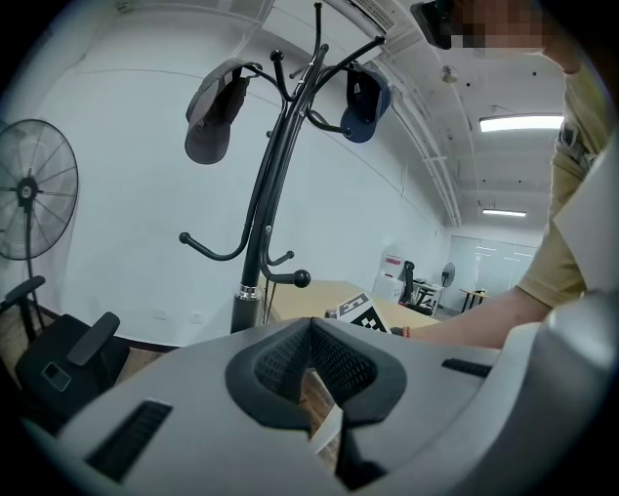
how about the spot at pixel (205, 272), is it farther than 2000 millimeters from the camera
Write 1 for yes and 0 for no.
0
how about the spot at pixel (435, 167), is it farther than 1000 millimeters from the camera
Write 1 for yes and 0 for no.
1
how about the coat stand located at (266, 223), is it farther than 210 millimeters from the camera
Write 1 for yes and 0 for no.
1
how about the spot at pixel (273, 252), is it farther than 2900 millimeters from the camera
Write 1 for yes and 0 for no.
0
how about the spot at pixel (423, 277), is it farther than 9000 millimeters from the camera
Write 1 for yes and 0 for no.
0
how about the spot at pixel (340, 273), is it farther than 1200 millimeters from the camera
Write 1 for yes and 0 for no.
1
